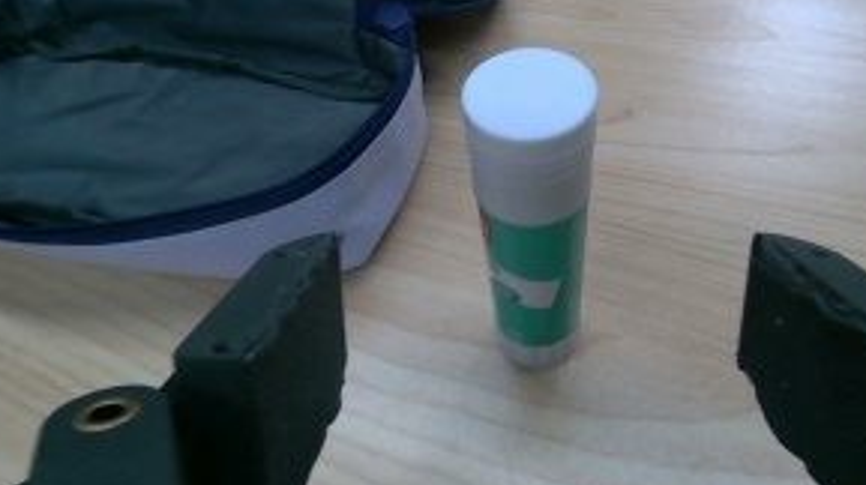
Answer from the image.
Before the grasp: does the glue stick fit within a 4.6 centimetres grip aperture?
yes
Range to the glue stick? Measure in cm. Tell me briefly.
Around 13.3 centimetres.
